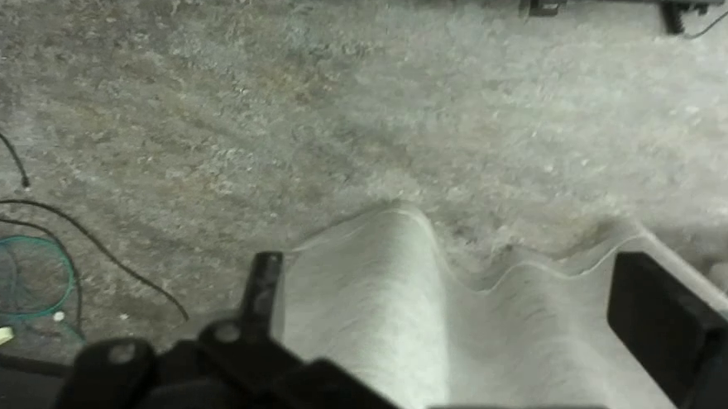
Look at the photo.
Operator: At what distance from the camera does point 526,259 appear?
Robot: It's 1.29 meters away.
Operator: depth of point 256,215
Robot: 1.40 meters.
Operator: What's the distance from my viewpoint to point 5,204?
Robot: That's 1.48 meters.
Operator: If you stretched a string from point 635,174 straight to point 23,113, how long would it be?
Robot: approx 1.41 meters
